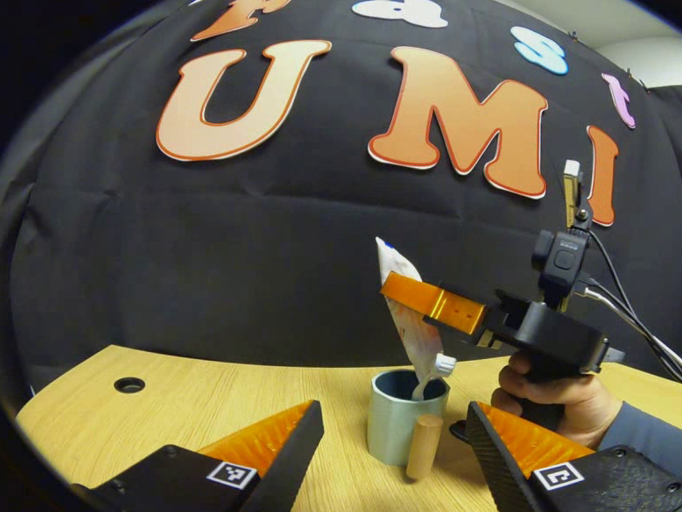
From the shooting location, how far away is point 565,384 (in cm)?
13.1

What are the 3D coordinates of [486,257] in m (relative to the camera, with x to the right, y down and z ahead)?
(0.254, 0.000, 0.449)

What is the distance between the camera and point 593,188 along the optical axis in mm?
442

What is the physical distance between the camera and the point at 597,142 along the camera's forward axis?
42.6 centimetres

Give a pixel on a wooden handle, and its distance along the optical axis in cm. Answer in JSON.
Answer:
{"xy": [424, 447], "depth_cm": 17.3}

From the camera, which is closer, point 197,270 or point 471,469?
point 471,469

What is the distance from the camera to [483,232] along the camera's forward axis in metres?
0.442

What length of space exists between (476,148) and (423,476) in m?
0.531

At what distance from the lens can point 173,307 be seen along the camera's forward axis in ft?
1.373

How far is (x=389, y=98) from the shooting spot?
15.63 inches

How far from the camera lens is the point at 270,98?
385mm

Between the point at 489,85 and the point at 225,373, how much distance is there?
2.485ft

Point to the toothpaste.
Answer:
(409, 317)

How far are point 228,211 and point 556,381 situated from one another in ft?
1.505

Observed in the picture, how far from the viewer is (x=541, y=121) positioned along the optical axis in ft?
1.359

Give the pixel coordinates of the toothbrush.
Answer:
(435, 371)

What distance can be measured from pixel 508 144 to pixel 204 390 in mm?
687

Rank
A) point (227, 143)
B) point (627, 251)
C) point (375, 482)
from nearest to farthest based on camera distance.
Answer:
point (375, 482)
point (227, 143)
point (627, 251)

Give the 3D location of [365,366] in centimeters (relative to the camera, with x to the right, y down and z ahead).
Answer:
(3.8, 22.1, 46.2)

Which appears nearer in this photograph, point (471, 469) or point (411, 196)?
point (471, 469)

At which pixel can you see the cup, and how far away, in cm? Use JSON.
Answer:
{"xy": [399, 414], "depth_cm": 21.3}
